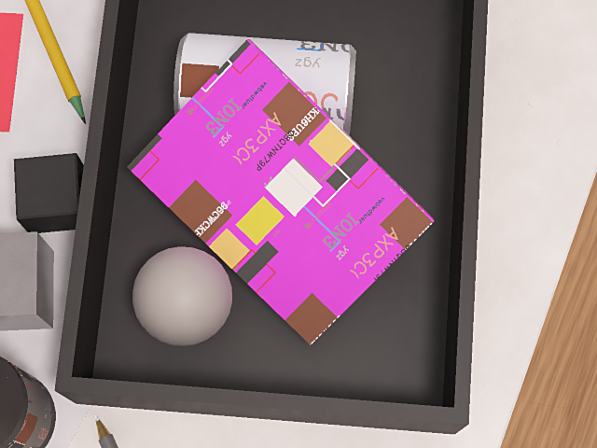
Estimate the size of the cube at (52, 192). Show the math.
Actual span ≈ 4.4 cm
Opposite edges: (15, 194), (79, 192)
Span in the image = √((79 − 15)² + (194 − 192)²) = 64 px
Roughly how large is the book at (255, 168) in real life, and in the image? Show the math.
Actual span ≈ 17.3 cm
Opposite edges: (188, 102), (372, 282)
Span in the image = √((372 − 188)² + (282 − 102)²) = 257 px
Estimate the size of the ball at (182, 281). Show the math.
Actual span ≈ 6.5 cm
Opposite edges: (182, 246), (182, 345)
Span in the image = 345 − 246 = 99 px
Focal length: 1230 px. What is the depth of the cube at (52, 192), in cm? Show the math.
Distance = focal length × actual span / span in the image = 1230 × 4.4 / 64 = 84.6 cm
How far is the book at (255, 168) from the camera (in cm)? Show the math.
Distance = focal length × actual span / span in the image = 1230 × 17.3 / 257 = 82.8 cm
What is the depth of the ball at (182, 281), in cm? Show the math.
Distance = focal length × actual span / span in the image = 1230 × 6.5 / 99 = 80.8 cm
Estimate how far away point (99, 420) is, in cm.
83.4
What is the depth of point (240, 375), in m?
0.843
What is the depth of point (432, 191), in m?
0.876
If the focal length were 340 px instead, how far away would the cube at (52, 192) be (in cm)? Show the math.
Distance = focal length × actual span / span in the image = 340 × 4.4 / 64 = 23.4 cm
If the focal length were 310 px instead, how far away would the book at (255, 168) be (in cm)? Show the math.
Distance = focal length × actual span / span in the image = 310 × 17.3 / 257 = 20.9 cm
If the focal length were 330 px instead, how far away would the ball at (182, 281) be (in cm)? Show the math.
Distance = focal length × actual span / span in the image = 330 × 6.5 / 99 = 21.7 cm
